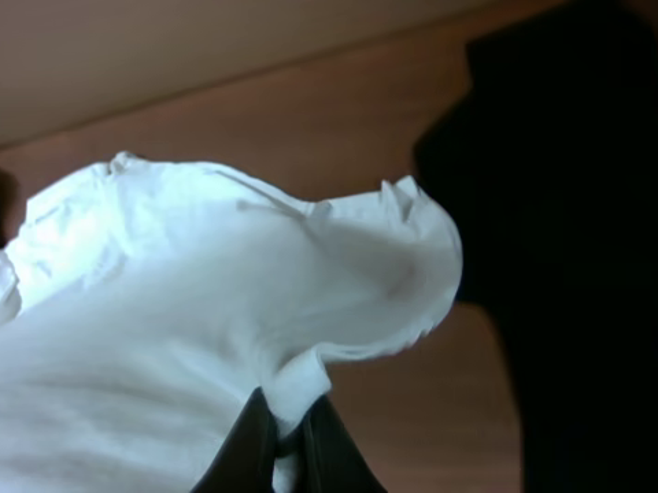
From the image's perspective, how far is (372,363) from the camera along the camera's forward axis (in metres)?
0.481

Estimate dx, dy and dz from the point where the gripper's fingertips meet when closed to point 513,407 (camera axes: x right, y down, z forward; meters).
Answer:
(0.185, 0.121, 0.346)

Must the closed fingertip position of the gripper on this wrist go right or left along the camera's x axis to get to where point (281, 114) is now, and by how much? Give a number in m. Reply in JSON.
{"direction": "left", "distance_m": 0.055}

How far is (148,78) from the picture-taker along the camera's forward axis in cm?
58.9

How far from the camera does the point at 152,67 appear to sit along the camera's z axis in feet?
1.866

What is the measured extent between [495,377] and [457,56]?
37.2 centimetres

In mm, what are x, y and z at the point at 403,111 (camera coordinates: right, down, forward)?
(90, -164, 546)

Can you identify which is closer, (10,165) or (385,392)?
(385,392)

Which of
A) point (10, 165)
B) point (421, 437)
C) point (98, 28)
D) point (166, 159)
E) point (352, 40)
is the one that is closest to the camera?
point (421, 437)

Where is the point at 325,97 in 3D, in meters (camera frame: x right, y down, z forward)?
(-0.005, -0.193, 0.576)

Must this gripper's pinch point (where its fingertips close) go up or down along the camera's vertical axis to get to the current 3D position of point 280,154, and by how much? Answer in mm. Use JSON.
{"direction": "up", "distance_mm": 154}

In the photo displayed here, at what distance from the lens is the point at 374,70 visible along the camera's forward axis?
0.569 m

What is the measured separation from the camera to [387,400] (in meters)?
0.468

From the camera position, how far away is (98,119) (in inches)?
26.06

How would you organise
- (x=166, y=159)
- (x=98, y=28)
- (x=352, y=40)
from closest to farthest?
(x=98, y=28), (x=352, y=40), (x=166, y=159)

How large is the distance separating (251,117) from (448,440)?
0.454 m

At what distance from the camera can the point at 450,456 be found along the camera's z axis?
442mm

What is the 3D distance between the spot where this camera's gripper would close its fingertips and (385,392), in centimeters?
39.9

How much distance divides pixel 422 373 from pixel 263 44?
43.8 cm

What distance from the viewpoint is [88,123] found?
0.666 m

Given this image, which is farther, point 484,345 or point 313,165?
point 313,165

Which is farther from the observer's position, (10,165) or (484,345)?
(10,165)

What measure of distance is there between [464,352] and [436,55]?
35.5 cm

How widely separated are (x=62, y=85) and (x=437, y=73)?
0.495m

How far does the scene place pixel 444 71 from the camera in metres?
0.546

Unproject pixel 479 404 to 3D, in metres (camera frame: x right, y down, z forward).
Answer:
(0.147, 0.156, 0.448)

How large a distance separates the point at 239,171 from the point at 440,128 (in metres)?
0.255
